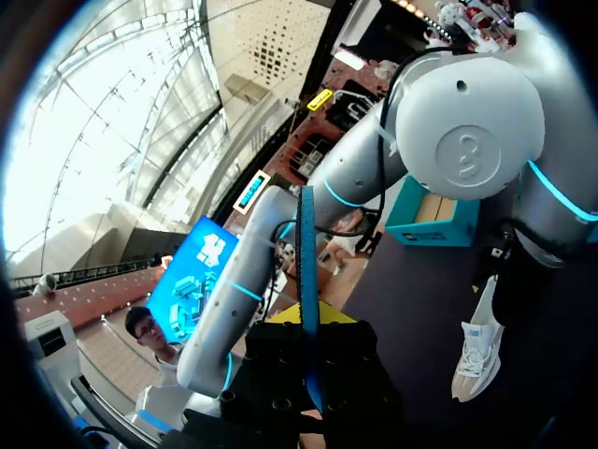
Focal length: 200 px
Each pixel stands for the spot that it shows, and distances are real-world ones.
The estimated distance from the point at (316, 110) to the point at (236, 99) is 265.7cm.
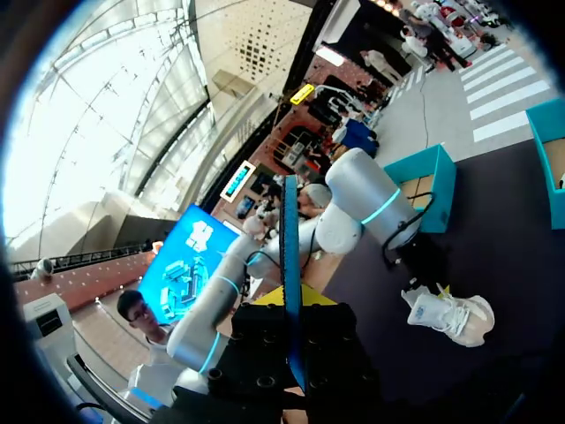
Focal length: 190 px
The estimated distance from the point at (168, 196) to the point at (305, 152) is 491.3cm.
